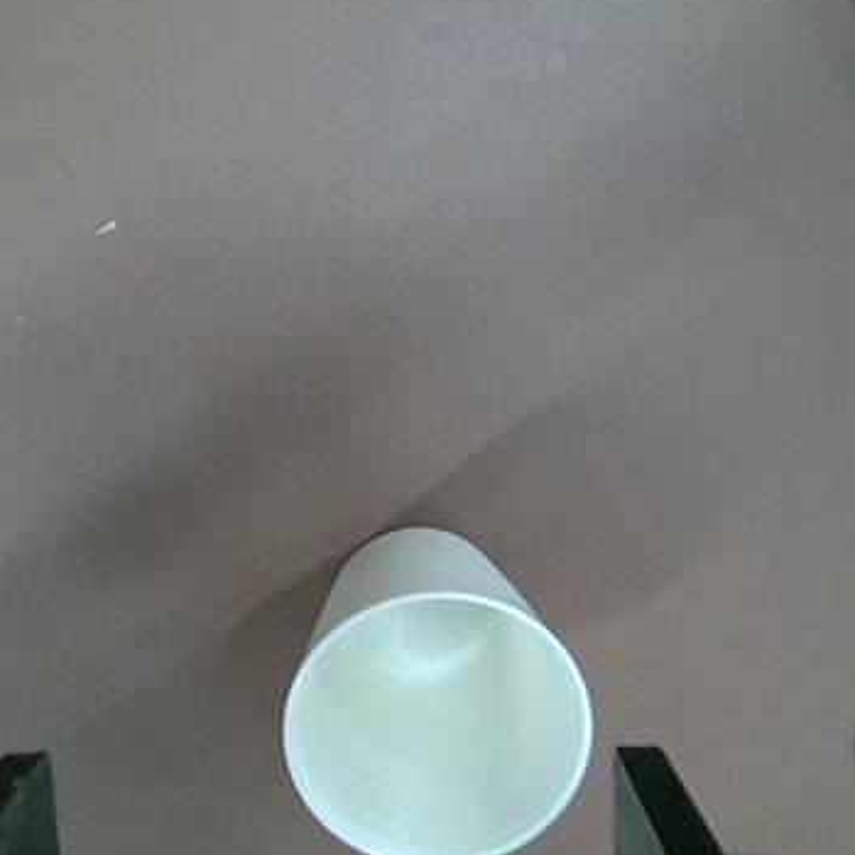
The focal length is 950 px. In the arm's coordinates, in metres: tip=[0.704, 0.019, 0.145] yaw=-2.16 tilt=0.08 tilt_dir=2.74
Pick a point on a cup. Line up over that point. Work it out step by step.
Cup: pixel (442, 782)
Going straight down, the gripper lands at: (343, 615)
Offset right in the image ≈ 0.025 m
Offset up in the image ≈ -0.059 m
Image right, in the arm's axes = (cos(yaw), sin(yaw)) = (cos(-2.16), sin(-2.16)) = (-0.556, -0.831)
Image up, in the arm's axes = (-sin(yaw), cos(yaw)) = (0.831, -0.556)
Move = offset right × image right + offset up × image up = 0.025 × (-0.556, -0.831) + (-0.059) × (0.831, -0.556) = (-0.063, 0.012) m
Goal = tip + move = (0.704, 0.019) + (-0.063, 0.012) = (0.641, 0.031) m
Length of the move = √((-0.063)² + 0.012²) = 0.064 m
Lined up before the move (within 0.02 m)? 0.064 ≥ 0.02, so no
